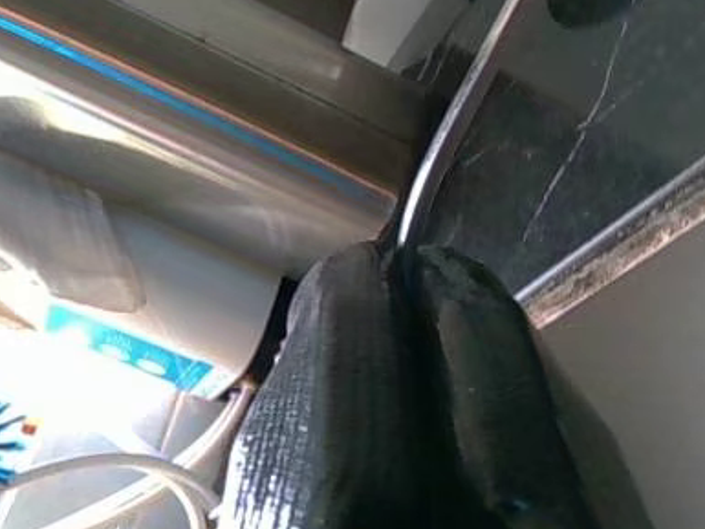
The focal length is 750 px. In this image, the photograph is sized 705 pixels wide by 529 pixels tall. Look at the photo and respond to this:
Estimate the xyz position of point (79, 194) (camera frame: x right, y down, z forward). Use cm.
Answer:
(-15.7, -4.0, 41.5)

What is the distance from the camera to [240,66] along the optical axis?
0.365 meters

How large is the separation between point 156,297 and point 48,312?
7.3 centimetres

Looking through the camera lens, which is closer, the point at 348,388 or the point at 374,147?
the point at 348,388

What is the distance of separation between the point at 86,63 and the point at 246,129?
0.082 meters

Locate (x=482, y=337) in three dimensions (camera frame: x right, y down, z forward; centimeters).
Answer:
(1.2, 0.7, 7.0)

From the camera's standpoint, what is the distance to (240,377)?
45.4 centimetres

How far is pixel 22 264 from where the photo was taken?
39.3 cm

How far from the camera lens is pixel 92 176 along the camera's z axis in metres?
0.396

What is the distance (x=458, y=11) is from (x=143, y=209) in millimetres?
226

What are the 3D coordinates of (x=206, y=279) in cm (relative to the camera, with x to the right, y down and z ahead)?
(-8.7, 0.9, 43.4)

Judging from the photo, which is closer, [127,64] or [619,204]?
[619,204]

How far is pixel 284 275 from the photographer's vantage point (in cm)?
43.9

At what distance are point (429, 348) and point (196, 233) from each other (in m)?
0.359

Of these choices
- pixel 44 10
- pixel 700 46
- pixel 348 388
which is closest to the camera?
pixel 348 388

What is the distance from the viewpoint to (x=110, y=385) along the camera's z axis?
0.506m

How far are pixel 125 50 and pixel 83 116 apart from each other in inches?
1.53

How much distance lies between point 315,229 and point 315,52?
0.314ft

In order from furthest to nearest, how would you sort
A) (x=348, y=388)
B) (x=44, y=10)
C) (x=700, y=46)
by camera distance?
(x=44, y=10), (x=700, y=46), (x=348, y=388)

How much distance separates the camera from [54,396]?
0.499m

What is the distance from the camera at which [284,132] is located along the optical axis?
36.4 centimetres

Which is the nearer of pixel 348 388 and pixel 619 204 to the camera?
pixel 348 388

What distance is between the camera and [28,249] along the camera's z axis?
0.395 m
